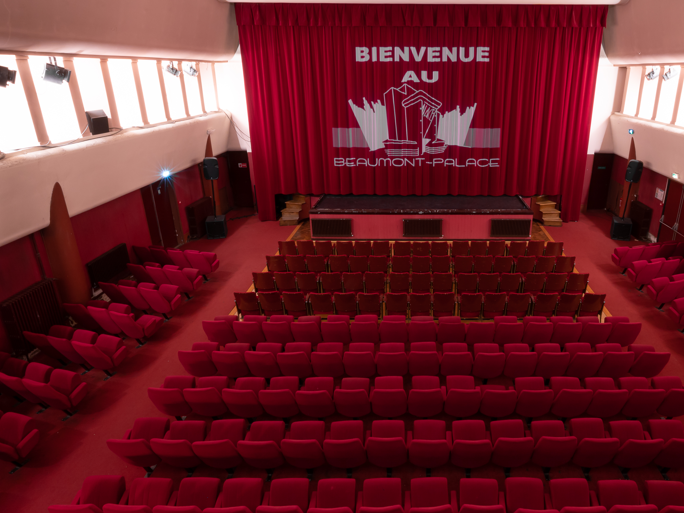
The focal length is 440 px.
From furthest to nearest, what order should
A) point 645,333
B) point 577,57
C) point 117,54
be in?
point 577,57 → point 117,54 → point 645,333

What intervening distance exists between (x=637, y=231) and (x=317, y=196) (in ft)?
34.2

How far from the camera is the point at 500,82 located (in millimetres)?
12322

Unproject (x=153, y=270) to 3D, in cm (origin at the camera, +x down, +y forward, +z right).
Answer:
(24, 1056, -398)

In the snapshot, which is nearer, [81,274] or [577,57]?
[81,274]

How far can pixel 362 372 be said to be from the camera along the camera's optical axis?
662 cm

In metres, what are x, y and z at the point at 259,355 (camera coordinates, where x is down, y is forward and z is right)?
(1.39, 6.73, -1.09)

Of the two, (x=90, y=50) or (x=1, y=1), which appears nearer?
(x=1, y=1)

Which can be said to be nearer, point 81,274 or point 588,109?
point 81,274

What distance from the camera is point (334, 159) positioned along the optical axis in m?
14.1

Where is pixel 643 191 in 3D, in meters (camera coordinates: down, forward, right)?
(-2.04, 12.02, 9.42)

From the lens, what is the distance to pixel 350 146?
13817 mm

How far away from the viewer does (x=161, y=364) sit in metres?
8.40

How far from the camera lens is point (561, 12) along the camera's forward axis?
36.9 feet

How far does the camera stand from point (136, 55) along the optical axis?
9.92m

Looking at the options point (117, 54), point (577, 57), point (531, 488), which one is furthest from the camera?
point (577, 57)

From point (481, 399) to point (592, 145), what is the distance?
11570mm

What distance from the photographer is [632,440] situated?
14.9ft

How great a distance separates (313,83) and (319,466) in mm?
11098

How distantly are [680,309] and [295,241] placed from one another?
29.0 ft

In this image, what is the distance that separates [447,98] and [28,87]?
9813mm

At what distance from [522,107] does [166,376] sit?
11634 mm

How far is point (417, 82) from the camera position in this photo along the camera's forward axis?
41.9ft
